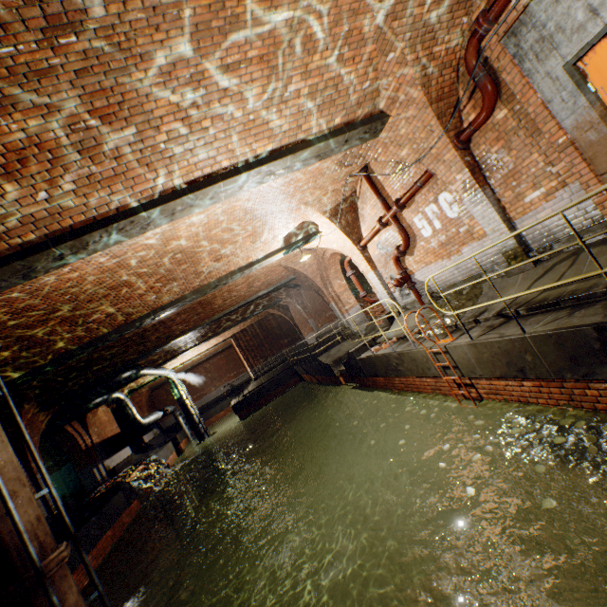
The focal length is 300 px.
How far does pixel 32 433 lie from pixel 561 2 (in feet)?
60.5

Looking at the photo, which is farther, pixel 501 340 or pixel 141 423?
pixel 141 423

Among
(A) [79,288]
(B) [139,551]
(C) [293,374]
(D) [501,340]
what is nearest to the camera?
(D) [501,340]

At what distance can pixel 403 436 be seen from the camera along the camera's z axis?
10.1 metres

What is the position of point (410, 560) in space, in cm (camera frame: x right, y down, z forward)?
(287, 689, 816)

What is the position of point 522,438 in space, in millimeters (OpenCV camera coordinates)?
(3815, 2359, 5297)

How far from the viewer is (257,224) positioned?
822 centimetres

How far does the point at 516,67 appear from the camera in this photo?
15.1ft

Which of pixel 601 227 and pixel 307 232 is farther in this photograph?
pixel 307 232

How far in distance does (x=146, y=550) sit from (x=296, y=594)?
618cm

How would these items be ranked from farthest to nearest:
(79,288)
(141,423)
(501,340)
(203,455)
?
(203,455), (141,423), (79,288), (501,340)

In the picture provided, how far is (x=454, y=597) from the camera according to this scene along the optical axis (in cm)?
665

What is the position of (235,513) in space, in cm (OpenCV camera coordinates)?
(-383, 1186, 1714)

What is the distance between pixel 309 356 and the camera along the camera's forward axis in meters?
20.8

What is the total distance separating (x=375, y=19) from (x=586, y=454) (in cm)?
676

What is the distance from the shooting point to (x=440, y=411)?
7238 mm

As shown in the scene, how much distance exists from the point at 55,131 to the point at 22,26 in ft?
3.13

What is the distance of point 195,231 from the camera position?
6758 mm

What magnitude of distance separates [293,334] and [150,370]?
11.1m

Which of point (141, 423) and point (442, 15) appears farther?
point (141, 423)

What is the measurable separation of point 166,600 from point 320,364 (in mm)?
10545

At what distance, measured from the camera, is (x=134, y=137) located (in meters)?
3.68

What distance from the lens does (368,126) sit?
5.72 meters
